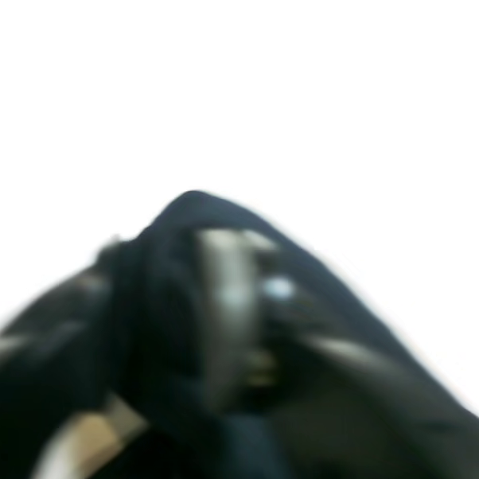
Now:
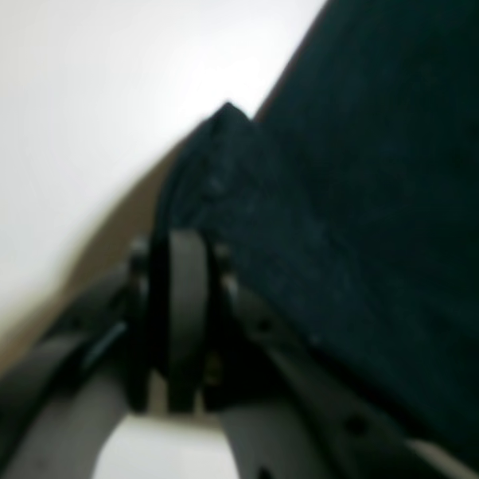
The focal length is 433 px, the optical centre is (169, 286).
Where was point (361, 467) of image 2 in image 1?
on the gripper
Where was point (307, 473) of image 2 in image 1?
on the gripper
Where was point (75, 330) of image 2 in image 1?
on the gripper
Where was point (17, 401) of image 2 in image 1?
on the gripper
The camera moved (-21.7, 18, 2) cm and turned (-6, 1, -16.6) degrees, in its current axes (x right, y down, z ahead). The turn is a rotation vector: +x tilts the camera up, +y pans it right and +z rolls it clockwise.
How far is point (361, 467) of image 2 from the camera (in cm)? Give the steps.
Match in image 1: it moves with the camera, so can't triangulate
Depth ≈ 5.7 cm
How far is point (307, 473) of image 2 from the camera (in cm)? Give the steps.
Match in image 1: it moves with the camera, so can't triangulate
Depth ≈ 6.4 cm
